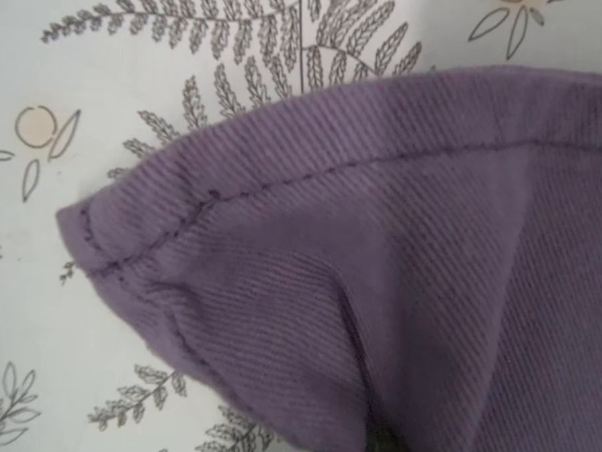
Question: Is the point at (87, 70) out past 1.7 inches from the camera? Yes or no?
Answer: yes

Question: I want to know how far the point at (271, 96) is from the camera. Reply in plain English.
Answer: The estimated depth of the point at (271, 96) from the camera is 3.7 inches.

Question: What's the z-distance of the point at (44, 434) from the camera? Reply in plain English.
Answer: Measured from the camera, the point at (44, 434) is 4.0 inches away.

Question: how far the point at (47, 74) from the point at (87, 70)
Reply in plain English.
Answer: The point at (47, 74) and the point at (87, 70) sit about 0.3 inches from each other.

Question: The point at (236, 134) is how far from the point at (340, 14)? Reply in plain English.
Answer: The direct distance between the point at (340, 14) and the point at (236, 134) works out to 1.3 inches.

